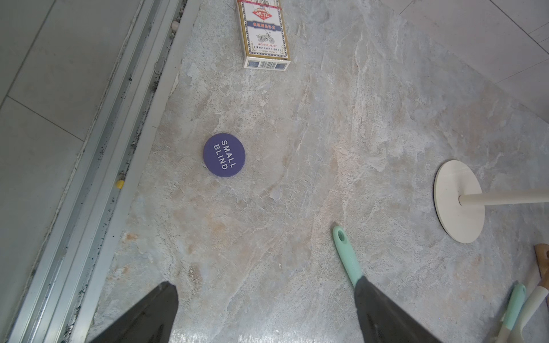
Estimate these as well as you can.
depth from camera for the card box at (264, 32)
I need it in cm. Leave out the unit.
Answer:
23.9
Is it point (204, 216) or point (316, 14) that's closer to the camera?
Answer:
point (204, 216)
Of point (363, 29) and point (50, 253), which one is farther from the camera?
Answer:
point (363, 29)
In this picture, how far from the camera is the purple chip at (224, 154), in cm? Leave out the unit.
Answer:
21.6
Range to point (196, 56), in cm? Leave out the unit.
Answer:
22.5
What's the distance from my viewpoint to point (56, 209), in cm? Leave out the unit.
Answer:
20.1
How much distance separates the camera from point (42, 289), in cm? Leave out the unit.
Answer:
18.7
